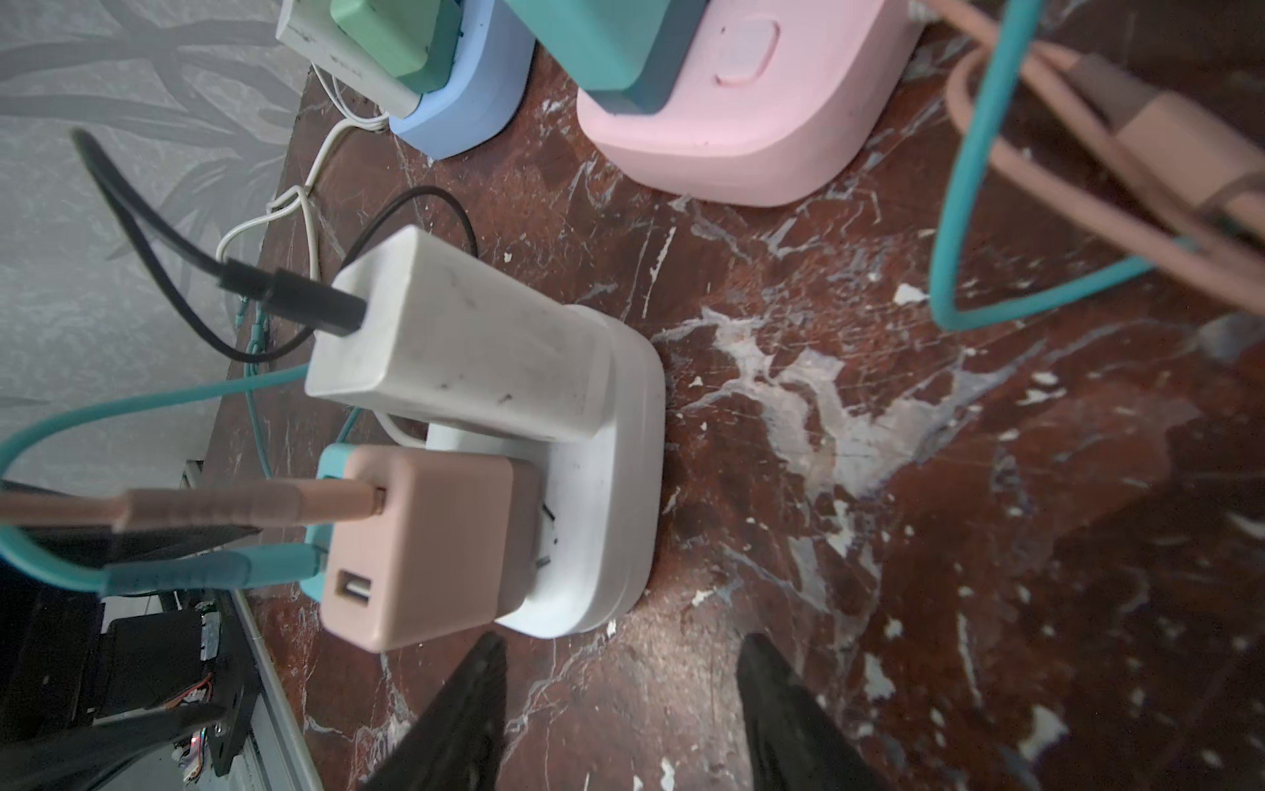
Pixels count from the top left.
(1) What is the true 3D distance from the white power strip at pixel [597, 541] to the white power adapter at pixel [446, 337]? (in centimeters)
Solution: 6.5 cm
